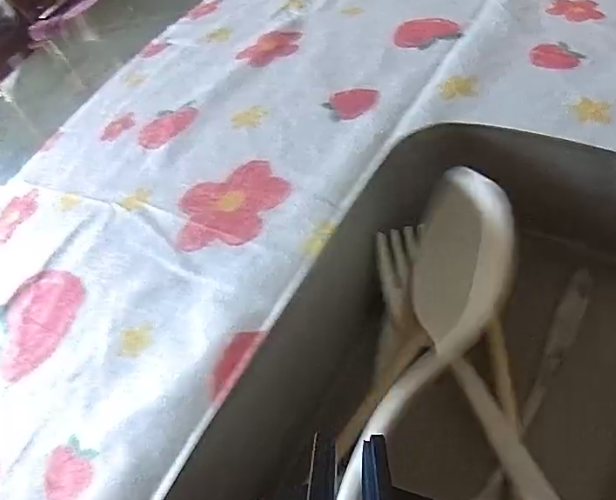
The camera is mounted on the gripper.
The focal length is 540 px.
Operator: Pixel (399, 497) or pixel (581, 494), which one's closer? Reply in plain English.
Robot: The closer one is pixel (399, 497).
Operator: Tell me how far into the scene pixel (525, 354) sits, measured from the camera. Reply in plain English.
Robot: Maybe 18.3 cm.
Operator: Could you estimate how far pixel (105, 483) is from the camera? Reply in plain English.
Robot: Maybe 20.5 cm.
Operator: Give me the range from the camera to pixel (334, 36). Reply in plain English.
Robot: Roughly 39.6 cm.
Operator: Where along the depth axis is pixel (41, 316), counting from the camera? Reply in plain English.
Robot: I'd say 29.2 cm.
